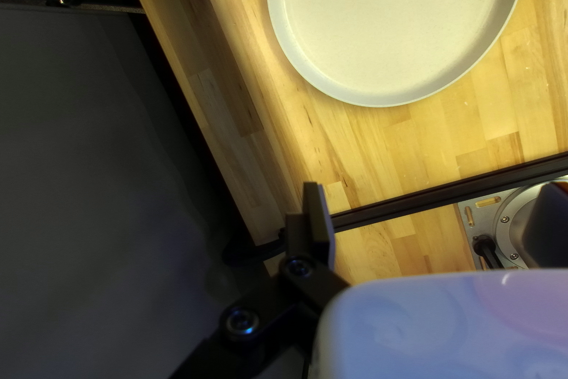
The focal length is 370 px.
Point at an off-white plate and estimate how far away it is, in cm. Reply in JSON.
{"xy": [380, 52], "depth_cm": 41.7}
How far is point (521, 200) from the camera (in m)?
0.441
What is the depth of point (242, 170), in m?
0.514
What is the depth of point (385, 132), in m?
0.454
